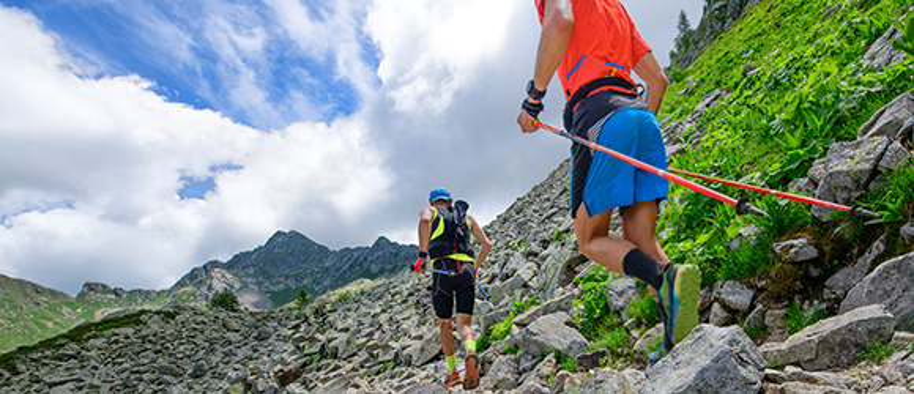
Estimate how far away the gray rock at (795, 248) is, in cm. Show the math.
Opposite edges: (776, 254), (815, 247)
Real size ~ 29.7 cm
Size in the image = sqrt((815 - 776)**2 + (254 - 247)**2) = 40 px
Focal length ~ 390 px
Distance = focal length * real size / size in the image = 390 * 29.7 / 40 = 289.6 cm
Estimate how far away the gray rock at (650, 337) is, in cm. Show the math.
Opposite edges: (632, 353), (663, 330)
Real size ~ 33.9 cm
Size in the image = sqrt((663 - 632)**2 + (353 - 330)**2) = 39 px
Distance = focal length * real size / size in the image = 390 * 33.9 / 39 = 339.0 cm
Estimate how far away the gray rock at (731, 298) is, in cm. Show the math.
Opposite edges: (715, 285), (751, 303)
Real size ~ 33.0 cm
Size in the image = sqrt((751 - 715)**2 + (303 - 285)**2) = 40 px
Distance = focal length * real size / size in the image = 390 * 33.0 / 40 = 321.8 cm
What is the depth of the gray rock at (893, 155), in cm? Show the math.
Opposite edges: (899, 141), (879, 171)
Real size ~ 24.5 cm
Size in the image = sqrt((899 - 879)**2 + (171 - 141)**2) = 36 px
Distance = focal length * real size / size in the image = 390 * 24.5 / 36 = 265.4 cm
